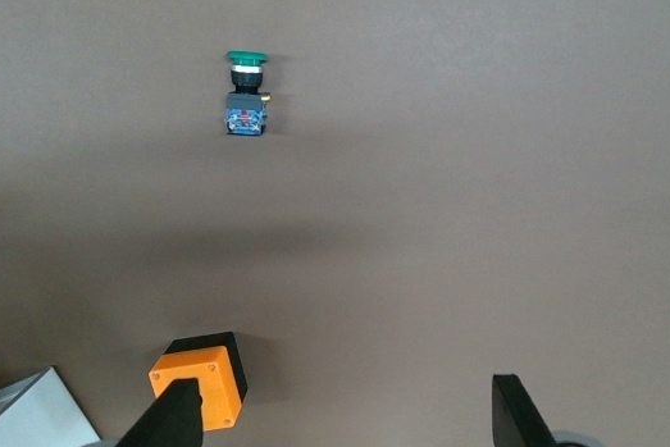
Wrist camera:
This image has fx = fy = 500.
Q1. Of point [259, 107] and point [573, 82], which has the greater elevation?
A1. Point [259, 107]

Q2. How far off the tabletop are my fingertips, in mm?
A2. Roughly 364 mm

